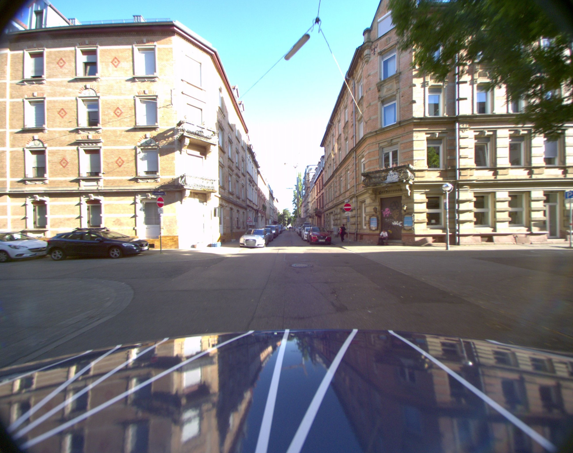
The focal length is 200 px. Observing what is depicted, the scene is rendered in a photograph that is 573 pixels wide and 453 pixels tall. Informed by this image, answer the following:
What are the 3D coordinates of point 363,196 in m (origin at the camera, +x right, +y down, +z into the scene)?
(6.31, -2.69, 16.81)

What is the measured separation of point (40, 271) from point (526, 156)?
88.6ft

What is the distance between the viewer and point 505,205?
13.1 m

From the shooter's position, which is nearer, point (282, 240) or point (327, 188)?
point (282, 240)

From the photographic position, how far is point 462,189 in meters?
13.1

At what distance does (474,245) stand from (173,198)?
1924 cm

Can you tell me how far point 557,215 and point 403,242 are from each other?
34.0ft

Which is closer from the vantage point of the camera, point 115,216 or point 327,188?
point 115,216

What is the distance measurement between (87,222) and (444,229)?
24.0m

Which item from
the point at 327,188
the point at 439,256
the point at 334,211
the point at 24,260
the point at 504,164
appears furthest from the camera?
the point at 327,188

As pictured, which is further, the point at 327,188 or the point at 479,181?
the point at 327,188

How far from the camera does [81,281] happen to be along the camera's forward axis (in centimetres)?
632

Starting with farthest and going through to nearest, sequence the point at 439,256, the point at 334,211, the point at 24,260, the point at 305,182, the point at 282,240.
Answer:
1. the point at 305,182
2. the point at 334,211
3. the point at 282,240
4. the point at 24,260
5. the point at 439,256

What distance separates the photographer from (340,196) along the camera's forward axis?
23521 mm

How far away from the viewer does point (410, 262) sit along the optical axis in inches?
317

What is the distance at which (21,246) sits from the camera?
10.0 metres

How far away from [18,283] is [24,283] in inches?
10.8

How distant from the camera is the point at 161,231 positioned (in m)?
13.5

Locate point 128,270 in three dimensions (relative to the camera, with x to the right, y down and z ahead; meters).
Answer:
(-6.19, 1.63, 7.84)

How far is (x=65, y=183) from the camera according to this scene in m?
13.5

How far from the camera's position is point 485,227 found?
13.2 metres

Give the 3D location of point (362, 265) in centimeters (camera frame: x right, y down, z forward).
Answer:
(289, 140, 772)

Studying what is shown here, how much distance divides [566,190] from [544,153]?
3538 millimetres
